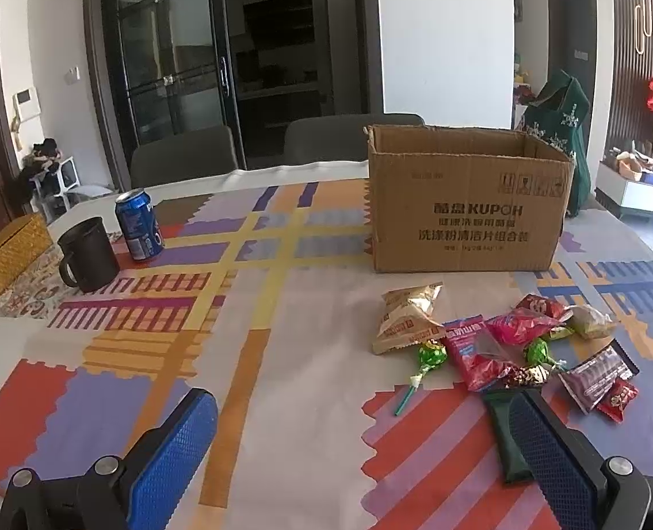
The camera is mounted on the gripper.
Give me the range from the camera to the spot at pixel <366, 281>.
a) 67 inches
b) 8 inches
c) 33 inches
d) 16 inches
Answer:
d
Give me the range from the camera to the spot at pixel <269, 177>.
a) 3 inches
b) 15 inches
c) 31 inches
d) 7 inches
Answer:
c
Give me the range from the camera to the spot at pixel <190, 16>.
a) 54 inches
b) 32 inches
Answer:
a
